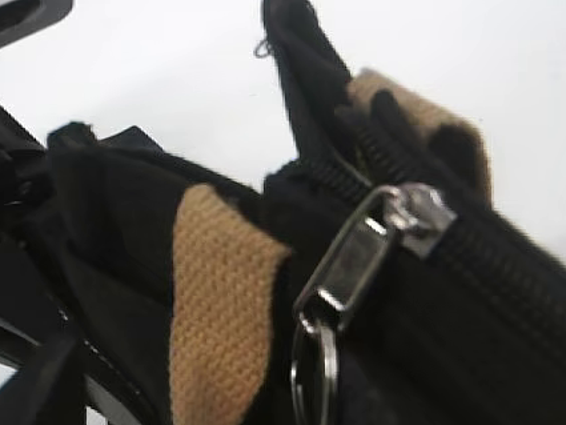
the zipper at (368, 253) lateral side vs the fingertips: right
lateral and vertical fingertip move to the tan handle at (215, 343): right: 0.3 cm, then up: 0.1 cm
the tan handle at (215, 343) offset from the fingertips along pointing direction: 1.3 cm
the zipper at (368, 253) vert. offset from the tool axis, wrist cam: up: 2.9 cm
